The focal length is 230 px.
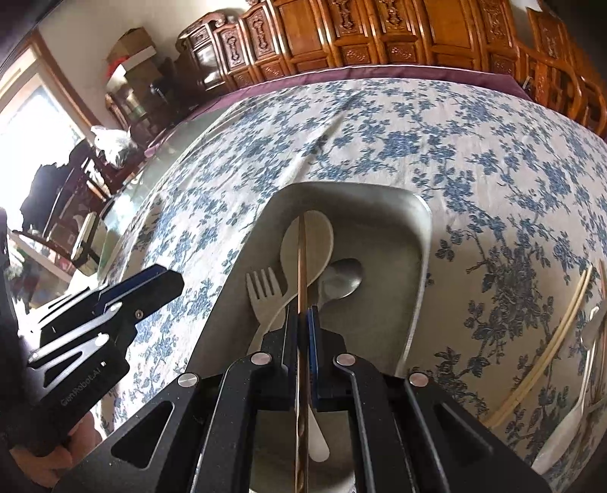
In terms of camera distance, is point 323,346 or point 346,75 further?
point 346,75

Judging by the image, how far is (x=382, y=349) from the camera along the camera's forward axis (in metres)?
0.147

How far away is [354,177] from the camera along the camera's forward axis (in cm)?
24.2

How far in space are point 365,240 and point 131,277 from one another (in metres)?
0.183

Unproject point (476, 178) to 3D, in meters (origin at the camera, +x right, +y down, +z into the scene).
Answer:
(0.186, -0.083, 0.189)

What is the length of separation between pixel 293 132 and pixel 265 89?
0.869 metres

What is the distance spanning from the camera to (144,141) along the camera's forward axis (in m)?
1.193

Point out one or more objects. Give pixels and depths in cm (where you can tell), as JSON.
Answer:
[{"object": "metal tray", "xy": [421, 266]}, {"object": "white spoon", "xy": [562, 429]}, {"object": "metal spoon", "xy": [342, 279], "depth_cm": 18.1}, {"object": "brown chopstick", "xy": [302, 266]}, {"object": "cream plastic fork", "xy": [264, 288], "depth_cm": 17.5}, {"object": "cream rice paddle", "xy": [323, 235], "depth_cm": 17.2}]

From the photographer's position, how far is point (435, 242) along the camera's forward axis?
0.571 ft

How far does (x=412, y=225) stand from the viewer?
16.1cm

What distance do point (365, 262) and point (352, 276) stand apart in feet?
0.057

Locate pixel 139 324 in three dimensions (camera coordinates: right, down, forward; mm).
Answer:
(-212, 89, 241)

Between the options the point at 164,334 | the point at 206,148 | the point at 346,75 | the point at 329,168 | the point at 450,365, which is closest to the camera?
the point at 450,365

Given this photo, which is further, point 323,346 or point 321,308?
point 321,308

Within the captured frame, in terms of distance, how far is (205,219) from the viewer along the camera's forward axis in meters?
0.296

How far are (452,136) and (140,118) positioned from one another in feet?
5.912

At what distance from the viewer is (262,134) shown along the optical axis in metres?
0.375

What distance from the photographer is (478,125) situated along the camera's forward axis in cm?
22.6
